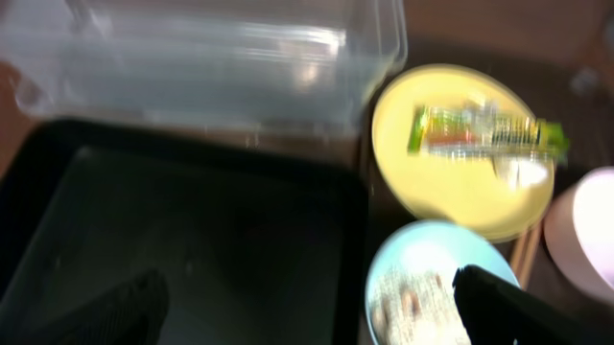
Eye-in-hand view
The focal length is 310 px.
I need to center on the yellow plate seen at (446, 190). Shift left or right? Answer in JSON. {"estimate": "right"}
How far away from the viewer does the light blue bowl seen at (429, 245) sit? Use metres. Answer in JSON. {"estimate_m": 0.272}
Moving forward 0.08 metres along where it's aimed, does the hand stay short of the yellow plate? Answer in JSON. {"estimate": true}
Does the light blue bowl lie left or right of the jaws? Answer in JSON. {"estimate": "right"}
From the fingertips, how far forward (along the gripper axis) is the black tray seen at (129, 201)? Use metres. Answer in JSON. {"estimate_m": 0.155}
